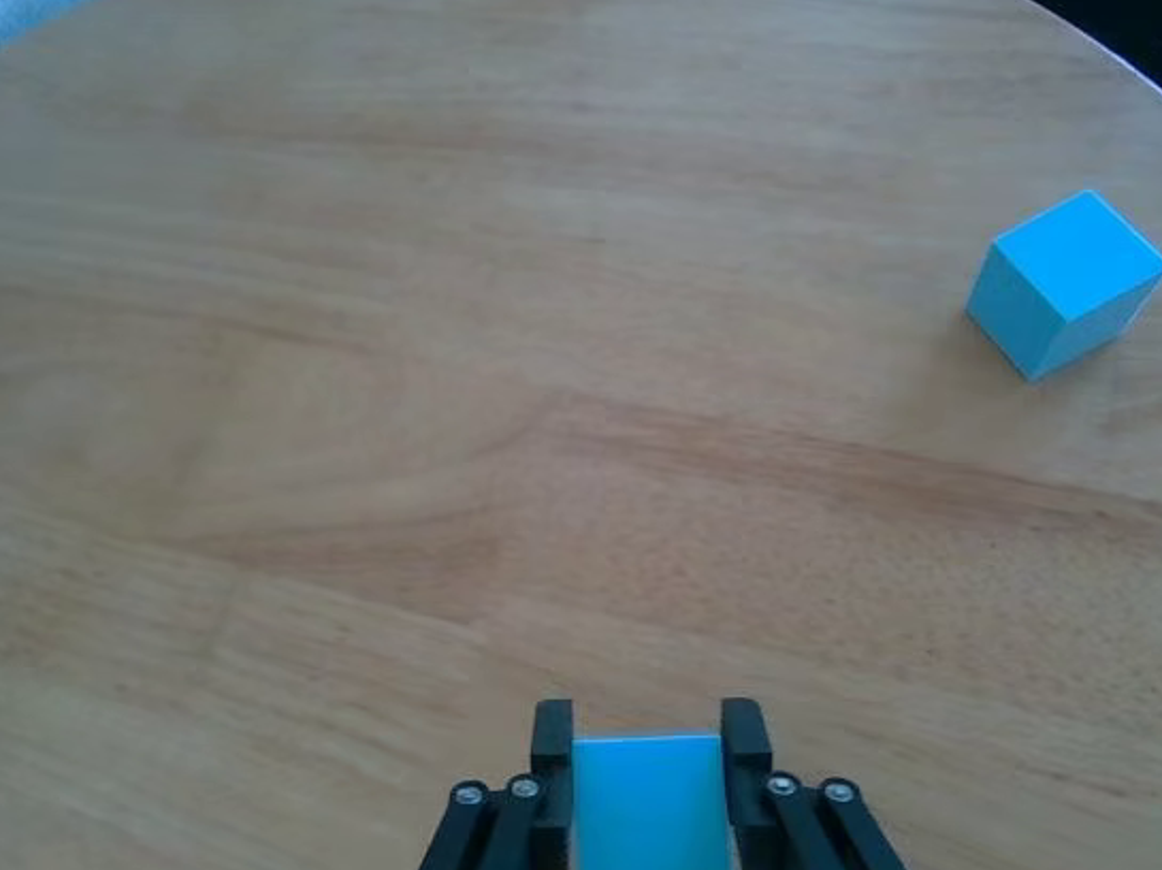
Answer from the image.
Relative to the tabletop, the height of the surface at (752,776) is 5 centimetres.
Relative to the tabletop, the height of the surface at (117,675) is 0 centimetres.
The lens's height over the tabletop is 21 centimetres.
